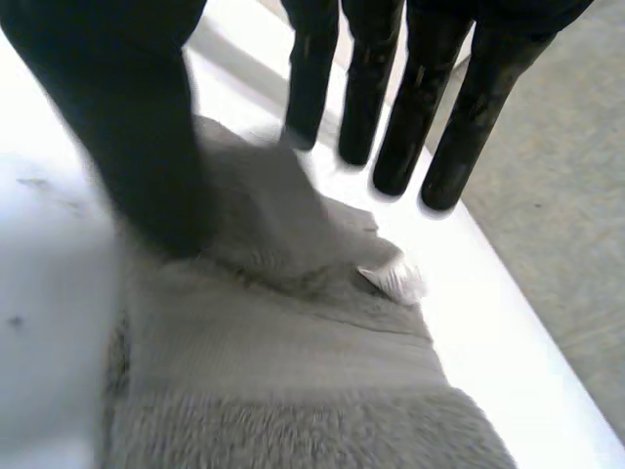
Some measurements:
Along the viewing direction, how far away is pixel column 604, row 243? Maybe 57.6 cm.
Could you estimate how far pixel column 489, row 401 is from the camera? That's 32.7 cm.
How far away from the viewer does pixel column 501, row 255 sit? It's roughly 67.8 cm from the lens.
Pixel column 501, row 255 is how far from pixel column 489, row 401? About 41.0 cm.
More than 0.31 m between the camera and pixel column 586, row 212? Yes
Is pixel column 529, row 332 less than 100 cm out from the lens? Yes
